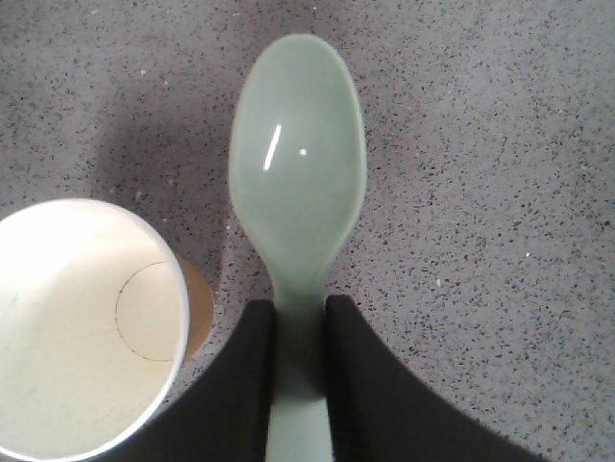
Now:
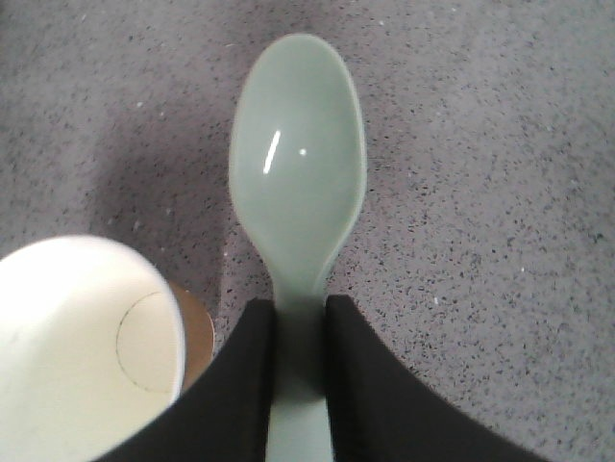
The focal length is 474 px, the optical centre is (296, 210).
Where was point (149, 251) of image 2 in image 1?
[151, 222]
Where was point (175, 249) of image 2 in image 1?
[177, 221]
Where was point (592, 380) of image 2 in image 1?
[592, 367]
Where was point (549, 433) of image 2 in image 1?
[544, 419]
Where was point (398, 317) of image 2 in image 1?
[400, 297]
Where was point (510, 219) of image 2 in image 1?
[518, 203]
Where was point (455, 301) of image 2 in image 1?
[457, 284]
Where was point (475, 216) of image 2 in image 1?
[482, 198]
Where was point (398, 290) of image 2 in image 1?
[401, 270]
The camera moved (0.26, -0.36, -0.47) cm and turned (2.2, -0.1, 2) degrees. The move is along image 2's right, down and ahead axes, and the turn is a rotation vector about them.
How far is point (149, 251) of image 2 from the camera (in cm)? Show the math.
In image 1: (151, 222)
Lens distortion: small
With the camera's turn undone = (151, 222) rotated by (-2.2, 0.1, -2) degrees = (152, 245)
Shift in y = 245 - 251 = -6 px, too small to triangulate
Estimated depth ≈ 30.1 cm
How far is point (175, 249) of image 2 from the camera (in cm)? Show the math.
In image 1: (177, 221)
Lens distortion: small
With the camera's turn undone = (177, 221) rotated by (-2.2, 0.1, -2) degrees = (178, 243)
Shift in y = 243 - 249 = -6 px, too small to triangulate
Estimated depth ≈ 30.1 cm
